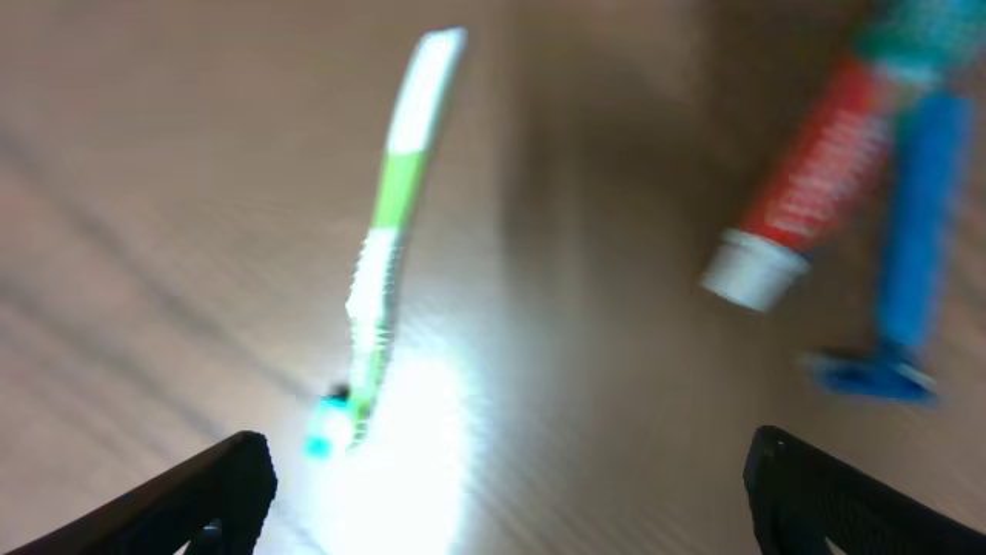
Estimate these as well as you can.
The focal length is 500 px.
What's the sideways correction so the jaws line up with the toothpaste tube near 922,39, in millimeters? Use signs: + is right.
146
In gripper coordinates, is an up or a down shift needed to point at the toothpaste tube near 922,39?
up
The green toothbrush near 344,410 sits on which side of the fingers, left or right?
left
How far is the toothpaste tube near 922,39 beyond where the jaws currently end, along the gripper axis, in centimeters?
11.8
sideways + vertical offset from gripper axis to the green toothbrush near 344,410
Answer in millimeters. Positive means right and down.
(-67, 78)
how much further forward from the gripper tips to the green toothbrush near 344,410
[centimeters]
10.2
